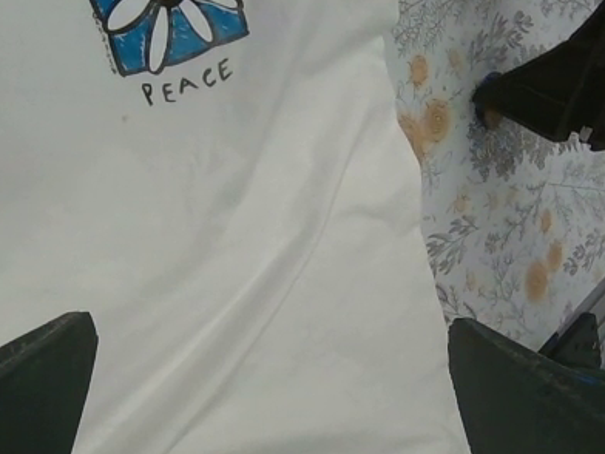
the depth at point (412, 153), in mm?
400 mm
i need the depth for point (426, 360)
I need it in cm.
43.2 cm
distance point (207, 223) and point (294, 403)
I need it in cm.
12.0 cm
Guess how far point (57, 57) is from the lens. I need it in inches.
9.9 in
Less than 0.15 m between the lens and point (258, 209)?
no
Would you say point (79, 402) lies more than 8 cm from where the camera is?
yes
